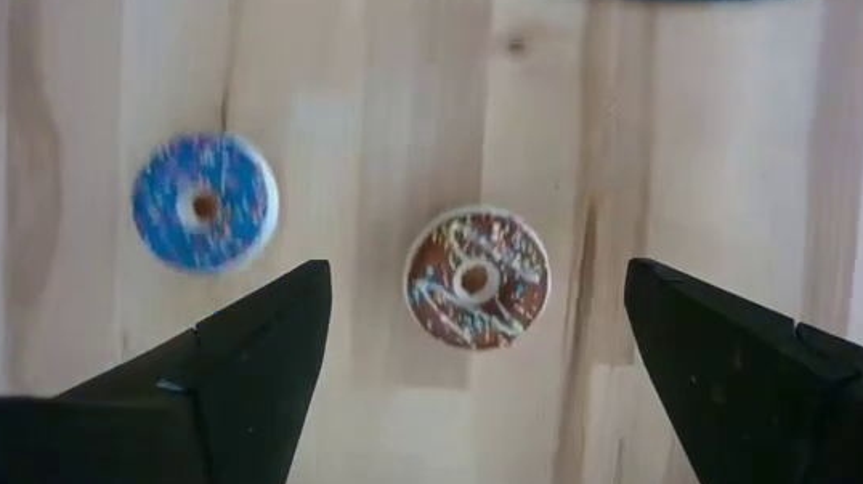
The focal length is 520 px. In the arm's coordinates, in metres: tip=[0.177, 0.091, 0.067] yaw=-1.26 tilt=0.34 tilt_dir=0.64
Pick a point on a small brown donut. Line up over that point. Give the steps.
Small brown donut: pixel (477, 278)
Where the gripper would land: (497, 253)
Error right in the picture ~ -0.006 m
Error up in the picture ~ -0.010 m
Picture right, in the arm's axes = (cos(yaw), sin(yaw)) = (cos(-1.26), sin(-1.26)) = (0.306, -0.952)
Picture up, in the arm's axes = (-sin(yaw), cos(yaw)) = (0.952, 0.306)
Move = error right * picture right + error up * picture up = -0.006 * (0.306, -0.952) + (-0.010) * (0.952, 0.306) = (-0.011, 0.003) m
New position = tip + move = (0.177, 0.091) + (-0.011, 0.003) = (0.166, 0.094) m
Length of the move = sqrt((-0.011)**2 + 0.003**2) = 0.011 m
Lined up before the move (within 0.02 m)? 0.011 < 0.02, so yes
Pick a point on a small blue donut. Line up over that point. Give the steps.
Small blue donut: pixel (206, 202)
Where the gripper would land: (497, 253)
Error right in the picture ~ -0.096 m
Error up in the picture ~ 0.016 m
Picture right, in the arm's axes = (cos(yaw), sin(yaw)) = (cos(-1.26), sin(-1.26)) = (0.306, -0.952)
Picture up, in the arm's axes = (-sin(yaw), cos(yaw)) = (0.952, 0.306)
Move = error right * picture right + error up * picture up = -0.096 * (0.306, -0.952) + 0.016 * (0.952, 0.306) = (-0.014, 0.096) m
New position = tip + move = (0.177, 0.091) + (-0.014, 0.096) = (0.163, 0.187) m
Length of the move = sqrt((-0.014)**2 + 0.096**2) = 0.097 m
Lined up before the move (within 0.02 m)? 0.097 >= 0.02, so no
